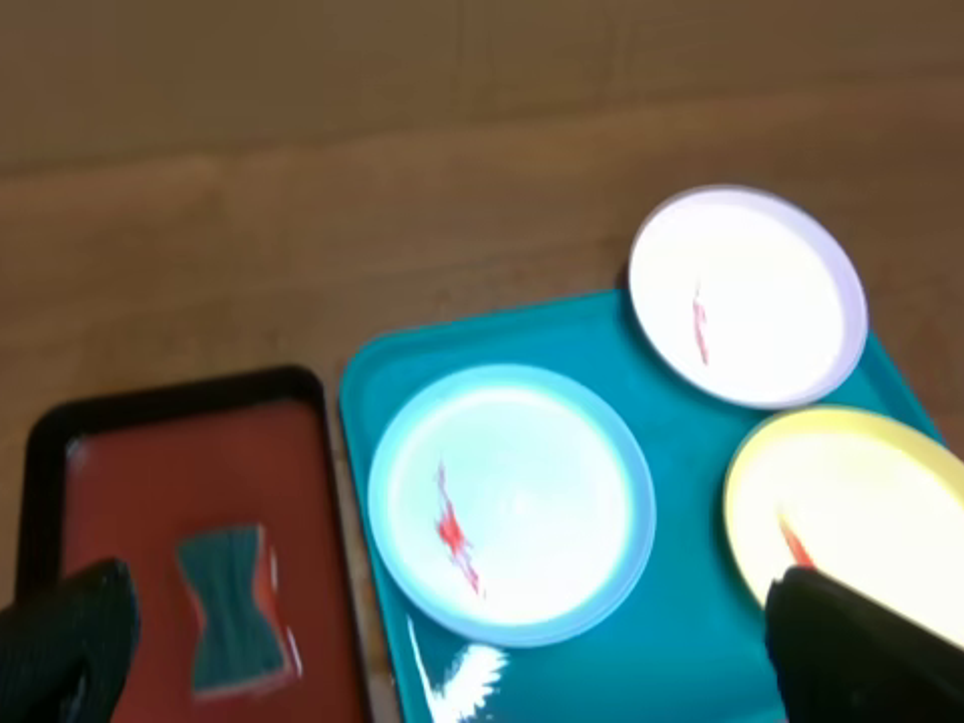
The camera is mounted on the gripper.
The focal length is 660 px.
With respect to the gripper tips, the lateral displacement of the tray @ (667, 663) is 131 millimetres right.
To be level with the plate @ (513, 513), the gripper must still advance 277 millimetres.
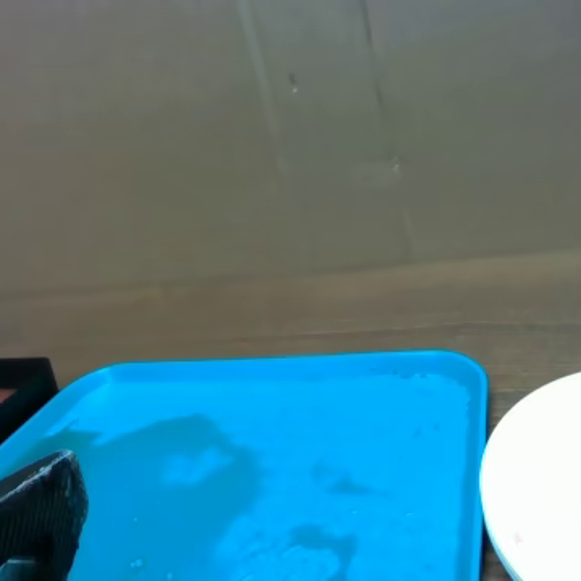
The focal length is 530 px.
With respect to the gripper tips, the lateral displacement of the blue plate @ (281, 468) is 37 millimetres left.
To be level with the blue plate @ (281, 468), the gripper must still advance 208 millimetres.
